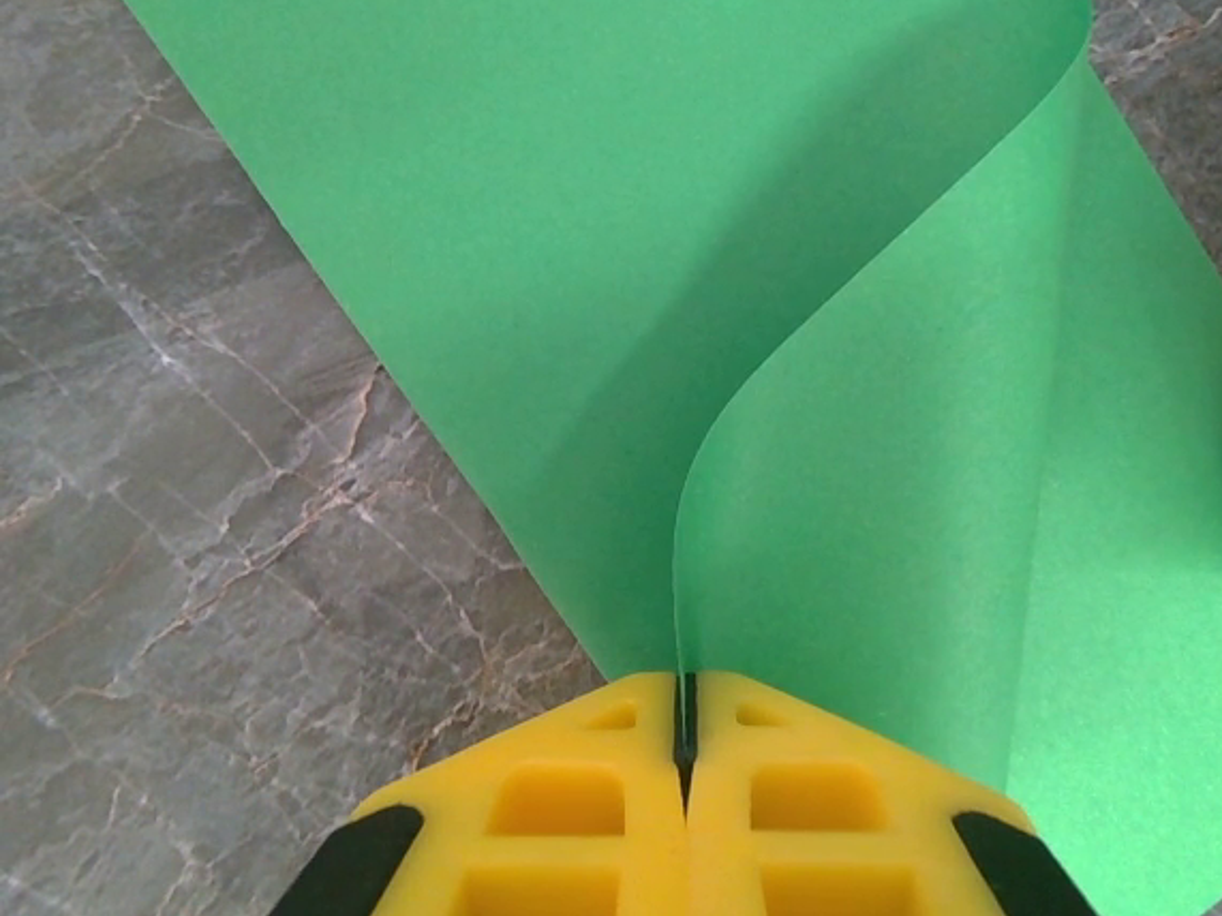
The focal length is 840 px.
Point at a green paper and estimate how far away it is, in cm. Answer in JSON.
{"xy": [739, 212], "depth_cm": 10.2}
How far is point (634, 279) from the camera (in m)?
0.101
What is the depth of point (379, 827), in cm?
6.1
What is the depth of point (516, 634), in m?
0.101
